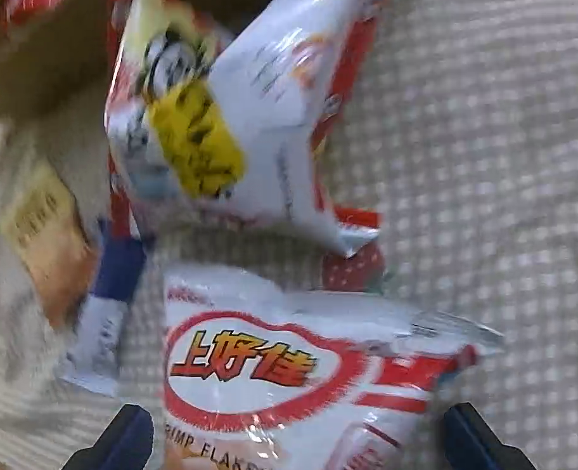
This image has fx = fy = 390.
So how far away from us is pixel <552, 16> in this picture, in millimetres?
I'd estimate 99 millimetres.
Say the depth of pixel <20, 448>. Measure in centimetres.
Around 20.5 centimetres.
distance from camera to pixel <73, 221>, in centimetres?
It's roughly 19.3 centimetres from the lens.
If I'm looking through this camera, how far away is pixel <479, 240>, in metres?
It's about 0.110 metres away.
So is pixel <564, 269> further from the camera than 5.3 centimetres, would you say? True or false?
true
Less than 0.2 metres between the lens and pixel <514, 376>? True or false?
true
